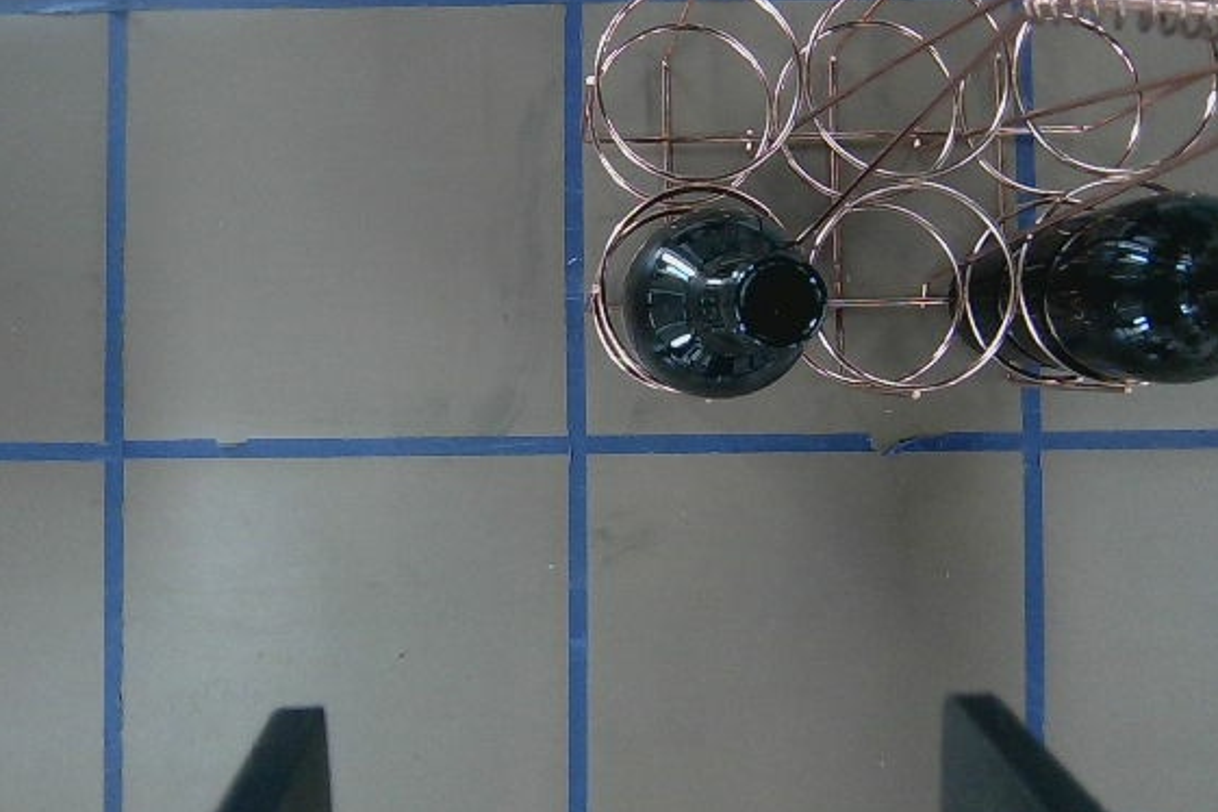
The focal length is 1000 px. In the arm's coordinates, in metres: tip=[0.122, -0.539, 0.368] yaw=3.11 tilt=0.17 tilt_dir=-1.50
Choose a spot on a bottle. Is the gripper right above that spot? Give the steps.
Bottle: pixel (719, 302)
Going straight down, the gripper lands at: (594, 513)
Error right in the image ≈ 0.036 m
Error up in the image ≈ 0.083 m
Image right, in the arm's axes = (cos(yaw), sin(yaw)) = (cos(3.11), sin(3.11)) = (-1.000, 0.032)
Image up, in the arm's axes = (-sin(yaw), cos(yaw)) = (-0.032, -1.000)
Move = error right × image right + error up × image up = 0.036 × (-1.000, 0.032) + 0.083 × (-0.032, -1.000) = (-0.039, -0.082) m
Goal = tip + move = (0.122, -0.539) + (-0.039, -0.082) = (0.083, -0.621) m
Length of the move = √((-0.039)² + (-0.082)²) = 0.091 m
Lined up (within 0.02 m)? 0.091 ≥ 0.02, so no
